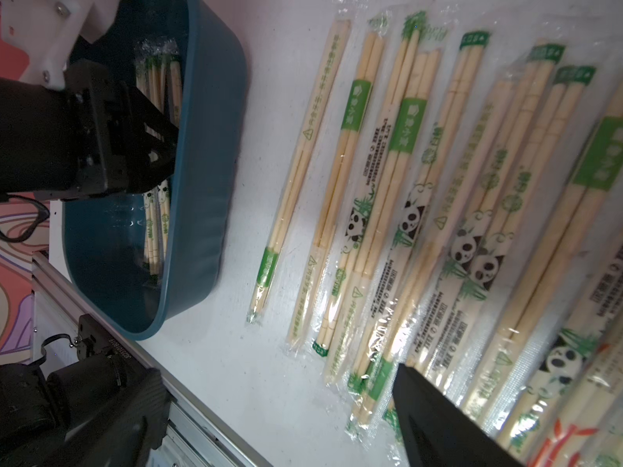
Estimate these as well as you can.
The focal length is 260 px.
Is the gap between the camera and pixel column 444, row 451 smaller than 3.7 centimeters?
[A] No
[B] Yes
[A]
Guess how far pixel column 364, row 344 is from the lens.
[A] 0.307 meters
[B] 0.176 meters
[B]
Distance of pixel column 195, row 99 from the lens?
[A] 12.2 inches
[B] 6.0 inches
[B]
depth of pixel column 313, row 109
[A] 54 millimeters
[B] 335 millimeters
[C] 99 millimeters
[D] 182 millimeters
[D]
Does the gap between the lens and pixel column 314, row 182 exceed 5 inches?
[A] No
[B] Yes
[B]
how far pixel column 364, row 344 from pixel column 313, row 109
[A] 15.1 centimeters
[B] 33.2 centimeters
[A]
